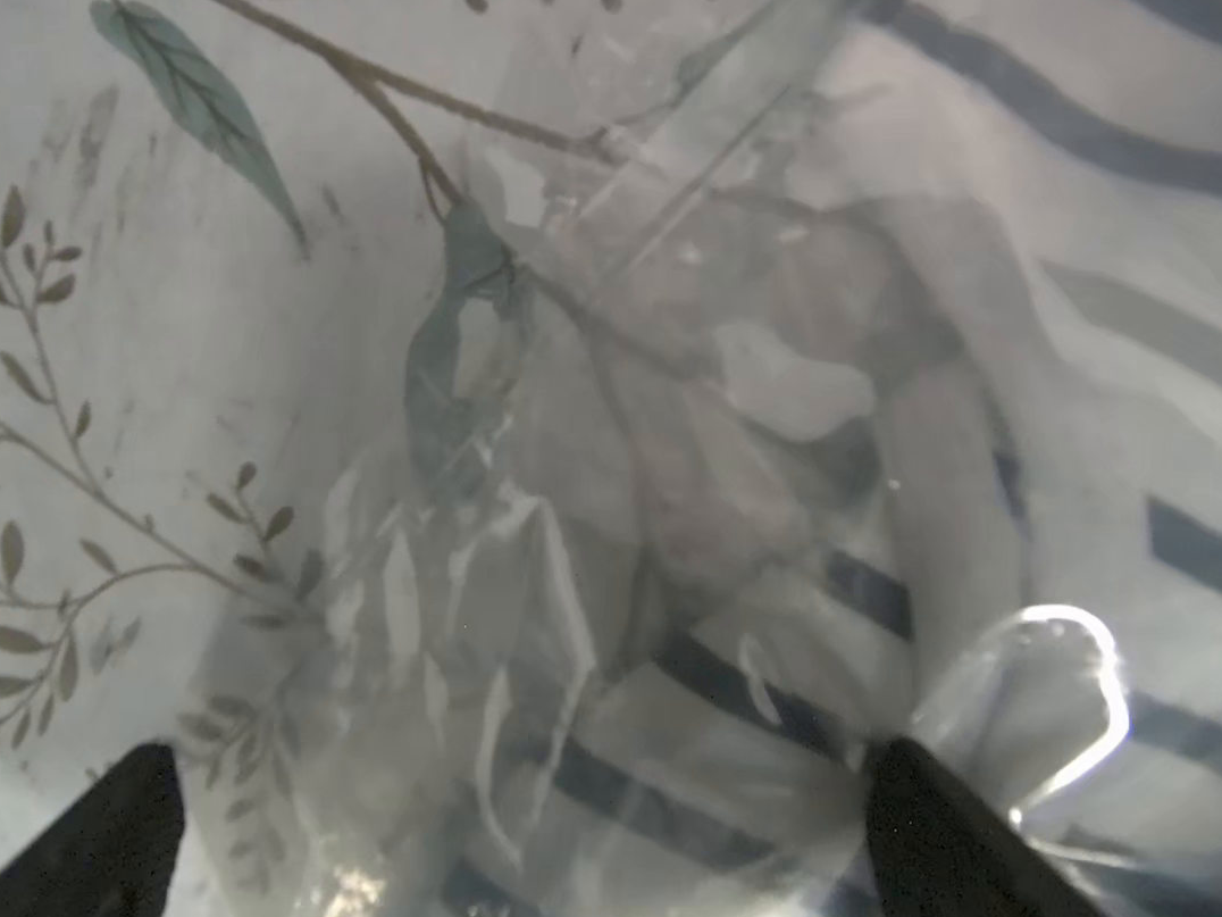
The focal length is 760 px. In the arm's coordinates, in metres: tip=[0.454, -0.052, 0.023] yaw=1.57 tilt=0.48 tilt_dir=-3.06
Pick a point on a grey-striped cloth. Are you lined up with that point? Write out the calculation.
Grey-striped cloth: at (1212, 131)
Where the gripper would land: (521, 754)
Error right in the image ~ 0.085 m
Error up in the image ~ 0.075 m
Image right, in the arm's axes = (cos(yaw), sin(yaw)) = (cos(1.57), sin(1.57)) = (0.001, 1.000)
Image up, in the arm's axes = (-sin(yaw), cos(yaw)) = (-1.000, 0.001)
Move = error right * image right + error up * image up = 0.085 * (0.001, 1.000) + 0.075 * (-1.000, 0.001) = (-0.075, 0.085) m
Target = tip + move = (0.454, -0.052) + (-0.075, 0.085) = (0.379, 0.033) m
Length of the move = sqrt((-0.075)**2 + 0.085**2) = 0.113 m
Lined up (within 0.02 m)? 0.113 >= 0.02, so no
